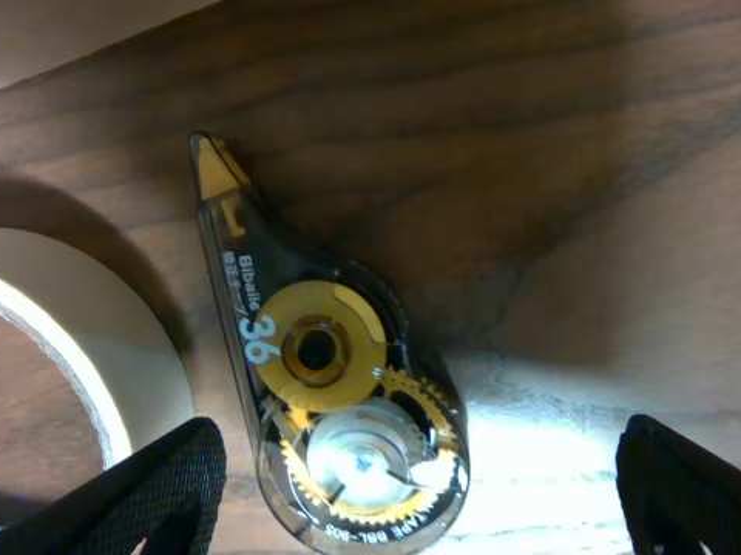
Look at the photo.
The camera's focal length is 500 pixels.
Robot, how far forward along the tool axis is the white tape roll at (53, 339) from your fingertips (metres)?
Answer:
0.008 metres.
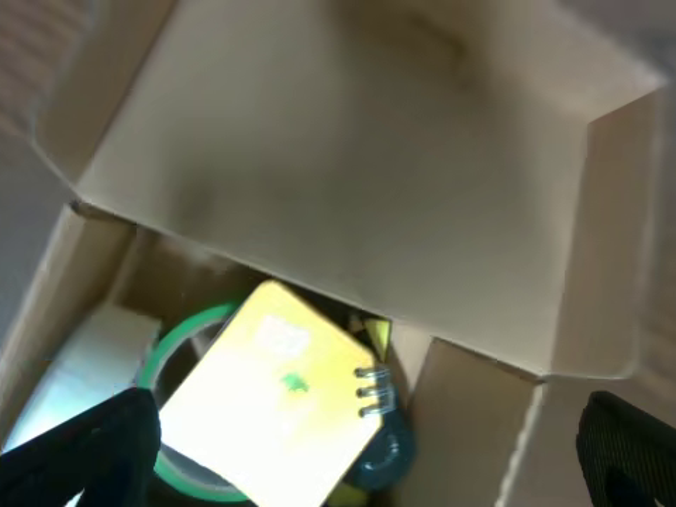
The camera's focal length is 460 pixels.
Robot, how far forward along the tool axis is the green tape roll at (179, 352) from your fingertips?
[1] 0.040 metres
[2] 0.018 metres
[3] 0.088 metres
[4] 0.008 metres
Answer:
3
